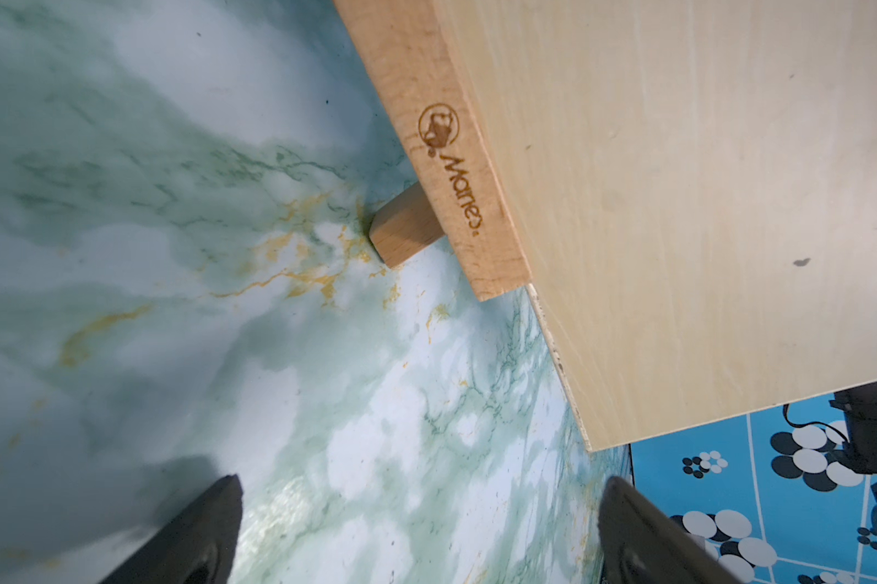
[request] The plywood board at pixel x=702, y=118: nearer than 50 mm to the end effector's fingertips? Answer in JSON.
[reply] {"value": false}
